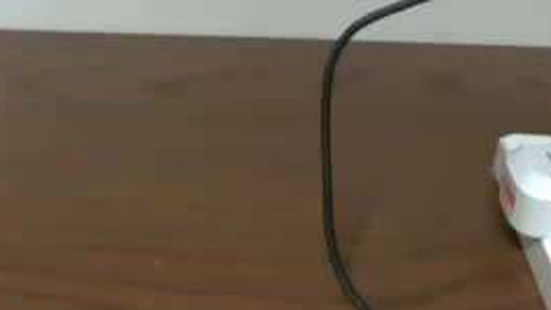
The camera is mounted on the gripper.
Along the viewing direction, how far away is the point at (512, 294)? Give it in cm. 33.2 cm
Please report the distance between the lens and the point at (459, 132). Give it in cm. 47.2 cm
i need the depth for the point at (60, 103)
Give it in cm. 53.5 cm
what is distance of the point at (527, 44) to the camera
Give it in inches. 23.8 in
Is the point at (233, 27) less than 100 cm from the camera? Yes
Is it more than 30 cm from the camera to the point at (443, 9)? Yes
